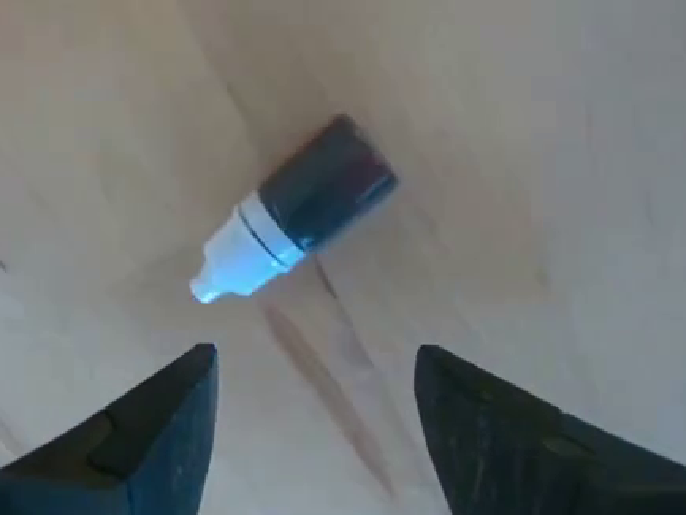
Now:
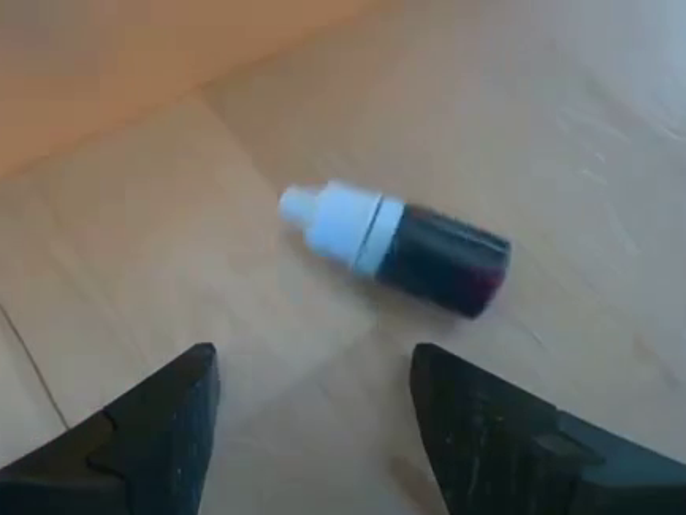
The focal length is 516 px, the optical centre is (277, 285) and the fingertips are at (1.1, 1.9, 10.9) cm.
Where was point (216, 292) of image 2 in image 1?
[123, 154]
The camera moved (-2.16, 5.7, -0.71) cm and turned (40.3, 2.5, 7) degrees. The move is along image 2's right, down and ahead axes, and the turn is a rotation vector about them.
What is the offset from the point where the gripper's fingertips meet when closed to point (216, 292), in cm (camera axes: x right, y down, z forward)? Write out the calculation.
Same point in image 1: (123, 154)
Lens distortion: small
Without the rotation = (123, 154) rotated by (-40.3, -2.5, -7) degrees = (90, 563)
Shift in y = 563 - 292 = 271 px
Pixels from centre = 563 - 285 = 278 px
Depth = (focal length × move down - pixels from centre × move ahead) / shift = (516 × 5.7 - 278 × (-0.71)) / 271 = (2941.2 - (-197.38)) / 271 = 3138.58 / 271 = 11.6 cm
Right of the camera = (x - centre x) × depth / focal length = (216 - 277) × 11.6 / 516 = -1.4 cm
Down from the camera = (y - centre y) × depth / focal length = (292 - 285) × 11.6 / 516 = 0.2 cm
From the fingertips = (right, down, depth) - fingertips = (-1.4, 0.2, 11.6) - (1.1, 1.9, 10.9) = (-2.5, -1.7, 0.7) cm
Between the fingers? maybe
